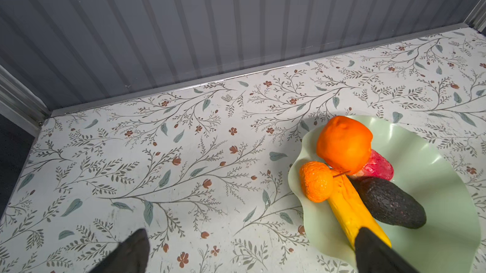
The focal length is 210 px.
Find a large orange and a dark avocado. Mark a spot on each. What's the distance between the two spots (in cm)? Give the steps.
Large orange: pixel (344, 140), depth ≈ 27.7 cm
Dark avocado: pixel (394, 207), depth ≈ 27.4 cm
Difference in the image plane ≈ 10.4 cm
Depth difference = 27.7 − 27.4 = 0.3 cm
Distance = √(difference in the image plane² + depth difference²) = √(10.4² + 0.3²) = 10.4 cm
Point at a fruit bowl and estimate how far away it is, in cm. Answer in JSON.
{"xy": [439, 247], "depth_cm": 25.5}
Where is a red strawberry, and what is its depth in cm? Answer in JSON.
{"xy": [377, 167], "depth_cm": 31.3}
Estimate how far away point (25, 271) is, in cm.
29.3
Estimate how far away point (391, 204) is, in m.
0.275
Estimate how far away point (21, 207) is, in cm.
34.4
